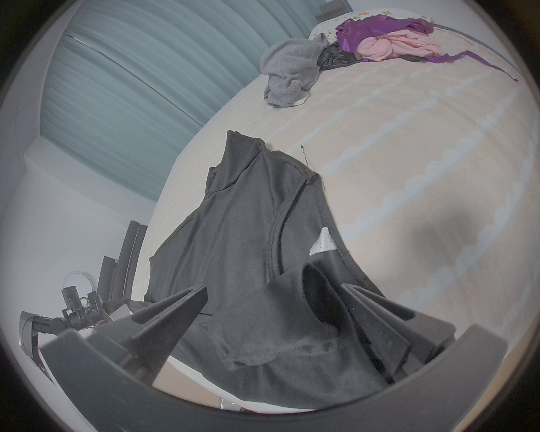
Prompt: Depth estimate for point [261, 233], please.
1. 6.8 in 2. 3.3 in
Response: 1.

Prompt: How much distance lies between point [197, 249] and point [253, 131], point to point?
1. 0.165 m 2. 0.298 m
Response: 2.

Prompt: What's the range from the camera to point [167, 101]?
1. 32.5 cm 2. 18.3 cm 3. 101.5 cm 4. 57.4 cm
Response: 3.

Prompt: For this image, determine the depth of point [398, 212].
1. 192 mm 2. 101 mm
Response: 2.

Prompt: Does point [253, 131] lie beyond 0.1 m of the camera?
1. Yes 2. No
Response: 1.

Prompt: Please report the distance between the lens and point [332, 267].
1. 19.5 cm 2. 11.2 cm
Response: 2.

